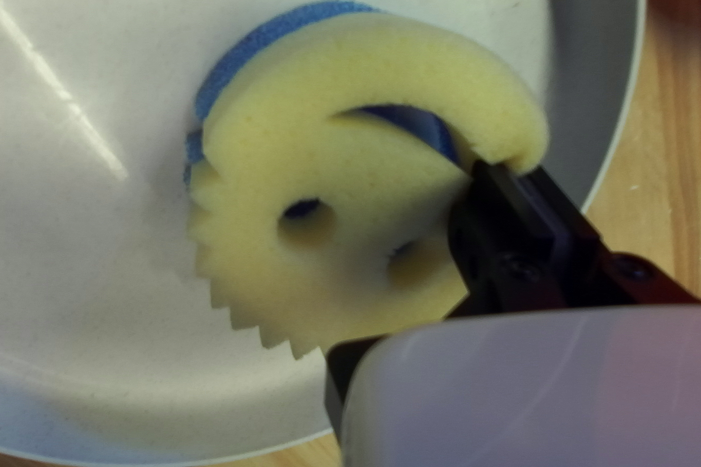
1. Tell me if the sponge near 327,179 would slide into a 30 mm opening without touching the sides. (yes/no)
no
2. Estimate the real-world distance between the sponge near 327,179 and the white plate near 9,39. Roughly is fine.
89 mm
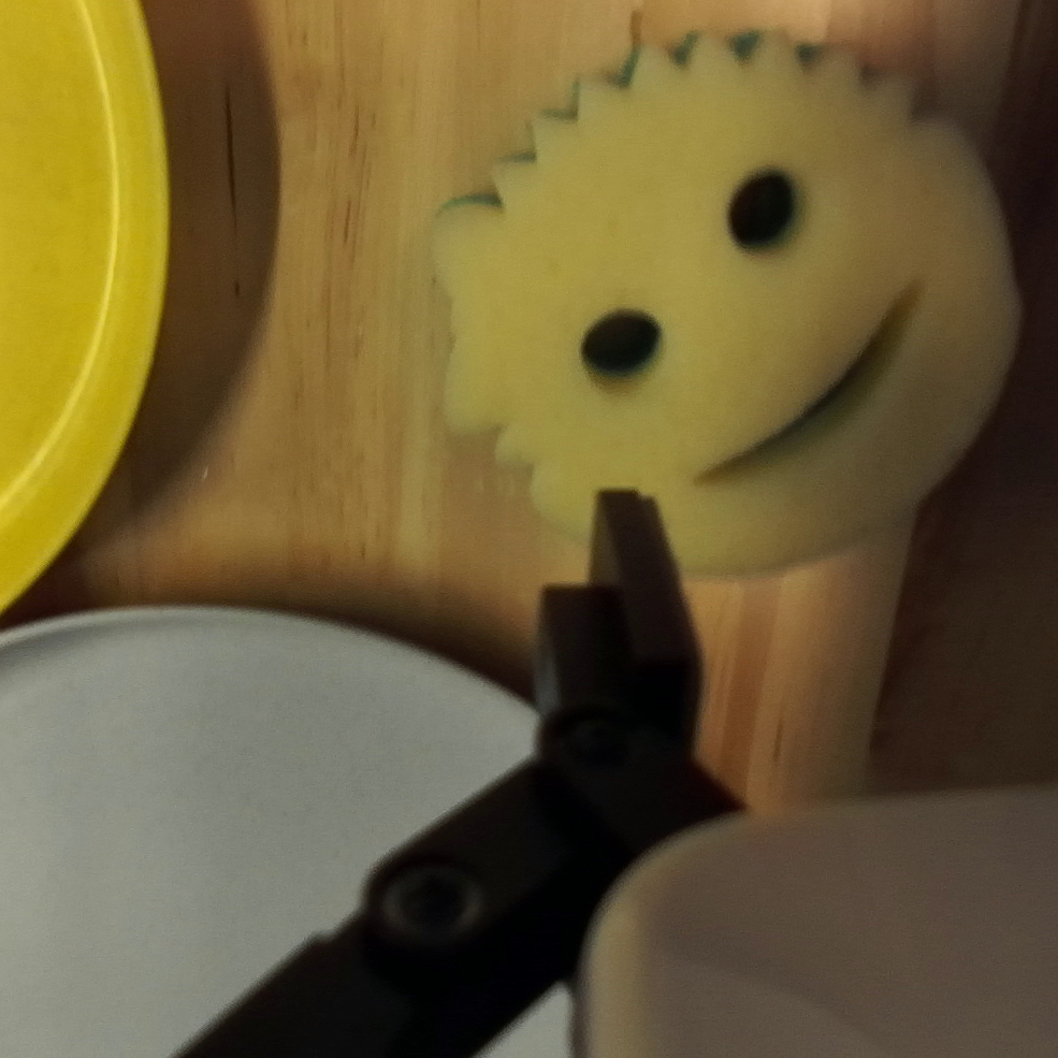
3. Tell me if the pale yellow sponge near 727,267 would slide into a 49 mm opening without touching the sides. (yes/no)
no
